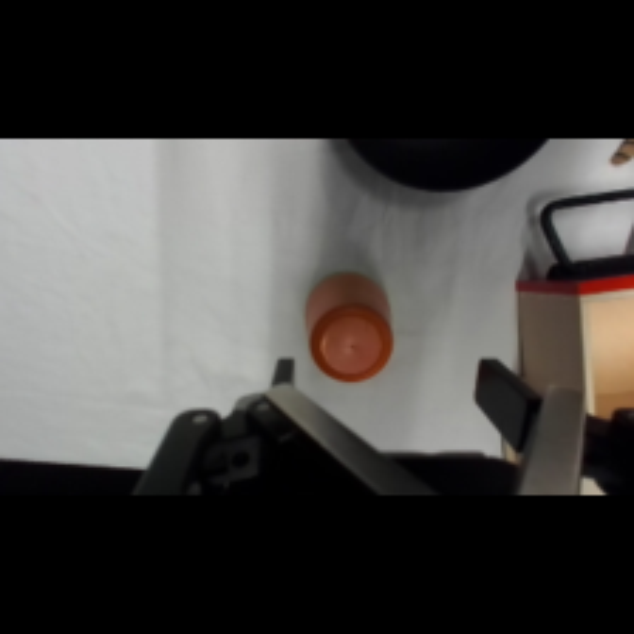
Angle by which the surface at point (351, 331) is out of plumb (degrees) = 88
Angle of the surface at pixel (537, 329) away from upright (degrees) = 1
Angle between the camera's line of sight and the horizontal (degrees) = 76
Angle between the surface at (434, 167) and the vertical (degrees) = 33
